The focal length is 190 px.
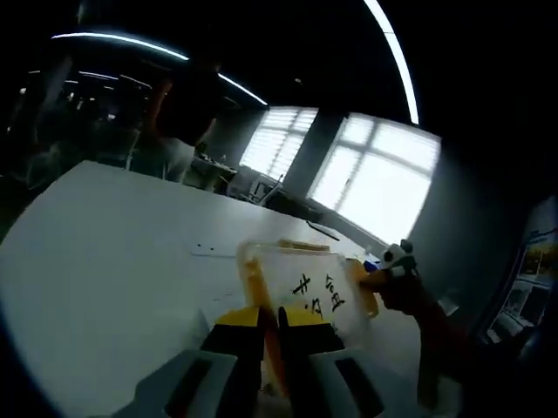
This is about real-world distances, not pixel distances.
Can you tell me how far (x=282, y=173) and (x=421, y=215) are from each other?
2497mm

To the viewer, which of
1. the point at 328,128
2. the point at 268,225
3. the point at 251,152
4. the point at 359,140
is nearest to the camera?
the point at 268,225

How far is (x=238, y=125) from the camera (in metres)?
4.910

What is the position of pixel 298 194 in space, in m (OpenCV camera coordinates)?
(0.381, -0.432, 3.087)

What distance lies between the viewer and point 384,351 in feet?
1.014

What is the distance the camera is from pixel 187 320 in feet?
0.709

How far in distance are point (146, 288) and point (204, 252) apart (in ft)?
0.645

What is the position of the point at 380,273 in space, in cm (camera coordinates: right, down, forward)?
(18.8, 9.5, 28.4)

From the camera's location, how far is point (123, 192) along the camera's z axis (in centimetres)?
43.7

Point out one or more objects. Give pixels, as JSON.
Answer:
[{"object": "white bench", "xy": [113, 261]}, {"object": "clear plastic container", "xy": [305, 291]}]

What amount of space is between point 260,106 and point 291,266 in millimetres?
5202

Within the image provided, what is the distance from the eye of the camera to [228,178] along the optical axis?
3.122m

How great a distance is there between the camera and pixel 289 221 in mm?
1270

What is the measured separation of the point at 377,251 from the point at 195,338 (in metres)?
2.363

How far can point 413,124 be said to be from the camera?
71.15 inches

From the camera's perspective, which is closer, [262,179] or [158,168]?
[158,168]

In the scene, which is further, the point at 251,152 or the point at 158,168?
the point at 251,152

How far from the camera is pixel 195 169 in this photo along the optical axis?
3085mm
